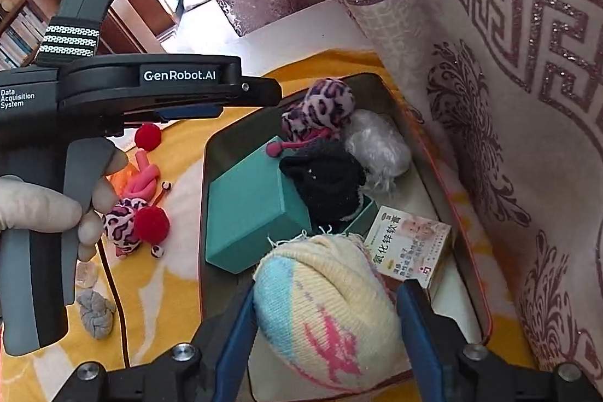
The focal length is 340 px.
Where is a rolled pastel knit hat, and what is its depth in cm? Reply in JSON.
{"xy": [329, 315], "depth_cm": 10.2}
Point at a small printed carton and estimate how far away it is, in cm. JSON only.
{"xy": [411, 244], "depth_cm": 20.4}
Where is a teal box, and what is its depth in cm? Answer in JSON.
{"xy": [253, 211], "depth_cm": 23.3}
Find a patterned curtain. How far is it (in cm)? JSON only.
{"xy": [581, 102], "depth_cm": 8.0}
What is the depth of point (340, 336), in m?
0.10
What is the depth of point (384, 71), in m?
0.35
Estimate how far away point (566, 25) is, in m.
0.07
